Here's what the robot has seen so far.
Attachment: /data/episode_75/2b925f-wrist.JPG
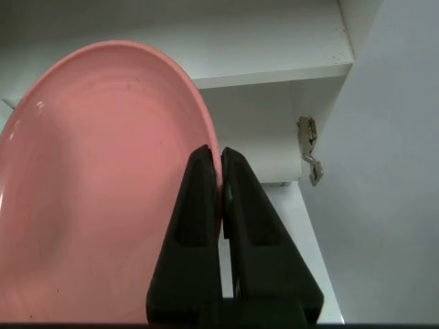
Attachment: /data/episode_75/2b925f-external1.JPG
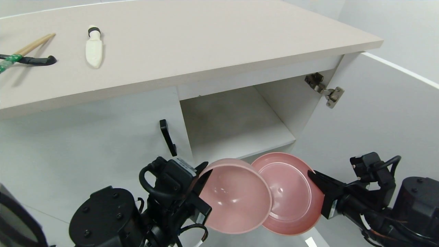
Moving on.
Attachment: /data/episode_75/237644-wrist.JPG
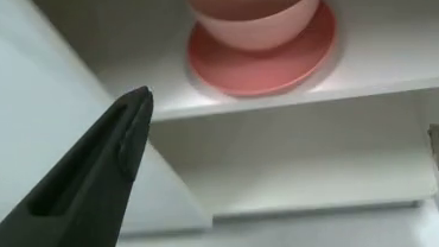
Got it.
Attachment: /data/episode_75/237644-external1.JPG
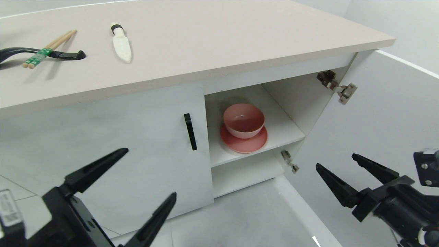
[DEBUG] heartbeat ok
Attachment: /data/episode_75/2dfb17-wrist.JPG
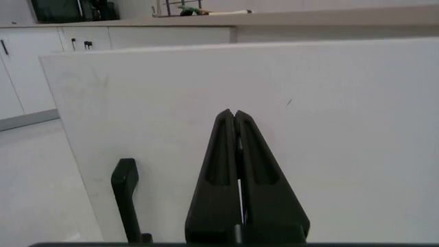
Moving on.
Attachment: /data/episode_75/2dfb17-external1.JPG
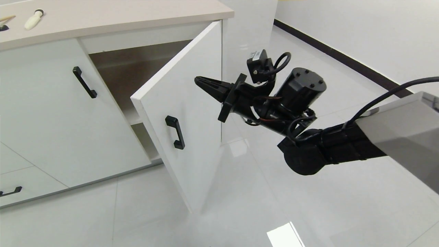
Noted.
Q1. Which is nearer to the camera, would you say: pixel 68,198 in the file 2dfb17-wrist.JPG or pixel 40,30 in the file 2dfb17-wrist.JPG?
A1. Pixel 68,198 in the file 2dfb17-wrist.JPG

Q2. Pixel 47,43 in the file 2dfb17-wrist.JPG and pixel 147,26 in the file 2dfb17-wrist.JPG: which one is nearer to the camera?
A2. Pixel 147,26 in the file 2dfb17-wrist.JPG

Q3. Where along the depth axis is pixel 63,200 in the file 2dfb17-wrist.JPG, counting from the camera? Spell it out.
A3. Forty-three inches

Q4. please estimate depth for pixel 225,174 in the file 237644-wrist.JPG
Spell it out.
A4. Twenty-seven inches

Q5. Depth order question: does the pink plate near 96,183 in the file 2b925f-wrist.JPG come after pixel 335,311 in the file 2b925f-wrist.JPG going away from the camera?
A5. No

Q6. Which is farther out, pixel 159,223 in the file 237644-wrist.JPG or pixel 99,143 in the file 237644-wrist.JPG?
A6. Pixel 159,223 in the file 237644-wrist.JPG

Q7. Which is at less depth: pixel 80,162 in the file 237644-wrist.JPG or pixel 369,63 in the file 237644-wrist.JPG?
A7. Pixel 80,162 in the file 237644-wrist.JPG

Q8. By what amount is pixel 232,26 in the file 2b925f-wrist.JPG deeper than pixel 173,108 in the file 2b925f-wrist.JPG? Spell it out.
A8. Six inches

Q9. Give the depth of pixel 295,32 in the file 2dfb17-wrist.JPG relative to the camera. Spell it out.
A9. Twelve inches

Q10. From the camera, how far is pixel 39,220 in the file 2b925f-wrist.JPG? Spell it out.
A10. Seven inches

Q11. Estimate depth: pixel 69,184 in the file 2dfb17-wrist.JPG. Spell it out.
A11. Forty-seven inches

